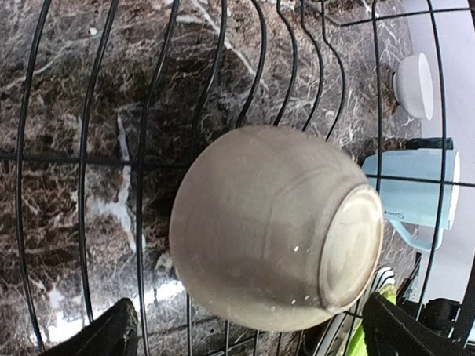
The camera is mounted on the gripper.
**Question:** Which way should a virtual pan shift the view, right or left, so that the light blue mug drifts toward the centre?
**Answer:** right

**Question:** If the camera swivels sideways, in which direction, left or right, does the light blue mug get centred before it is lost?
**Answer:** right

